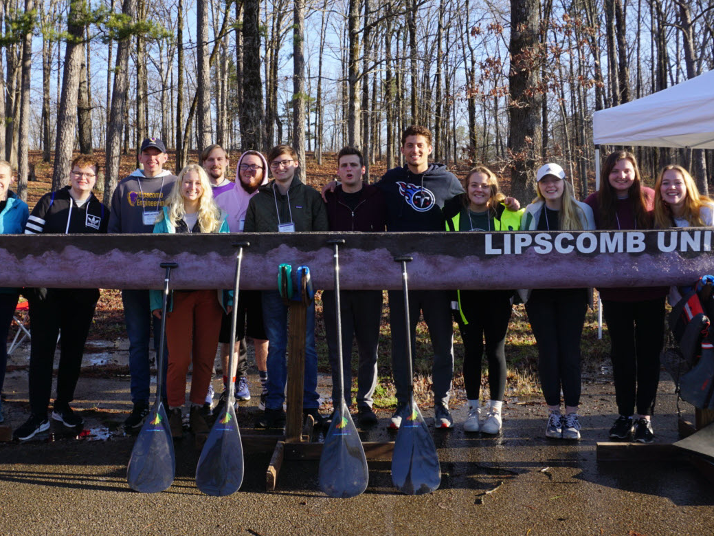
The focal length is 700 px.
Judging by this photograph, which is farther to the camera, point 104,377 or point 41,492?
point 104,377

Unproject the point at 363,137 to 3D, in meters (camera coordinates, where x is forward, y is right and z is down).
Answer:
(24.87, 0.20, -4.65)

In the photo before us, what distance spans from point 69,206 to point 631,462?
3997 mm

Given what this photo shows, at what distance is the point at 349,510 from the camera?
3465 mm

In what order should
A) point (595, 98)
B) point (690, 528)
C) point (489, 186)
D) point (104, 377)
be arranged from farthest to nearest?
point (595, 98) → point (104, 377) → point (489, 186) → point (690, 528)

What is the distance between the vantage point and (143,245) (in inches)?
164

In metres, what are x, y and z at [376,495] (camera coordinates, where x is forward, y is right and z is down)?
(3.67, 0.10, 1.19)

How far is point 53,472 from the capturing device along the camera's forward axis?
3.92m

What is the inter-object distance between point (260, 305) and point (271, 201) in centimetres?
89

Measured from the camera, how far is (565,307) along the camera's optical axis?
4536mm

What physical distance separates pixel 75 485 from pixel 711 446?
11.5ft

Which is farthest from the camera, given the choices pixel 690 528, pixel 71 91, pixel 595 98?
pixel 595 98

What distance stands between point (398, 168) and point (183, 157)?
2334 centimetres

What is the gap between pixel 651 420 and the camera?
496cm

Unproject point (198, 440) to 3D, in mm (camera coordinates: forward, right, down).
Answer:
(4348, -1002, 1082)

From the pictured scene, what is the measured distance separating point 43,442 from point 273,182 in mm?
2292

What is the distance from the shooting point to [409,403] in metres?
3.80

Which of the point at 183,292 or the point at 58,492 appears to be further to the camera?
the point at 183,292

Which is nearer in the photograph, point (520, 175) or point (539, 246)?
point (539, 246)

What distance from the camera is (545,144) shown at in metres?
10.2

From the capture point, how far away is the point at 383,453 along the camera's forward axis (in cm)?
415

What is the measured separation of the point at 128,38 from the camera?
13469mm

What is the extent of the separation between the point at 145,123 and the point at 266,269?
31.0 m
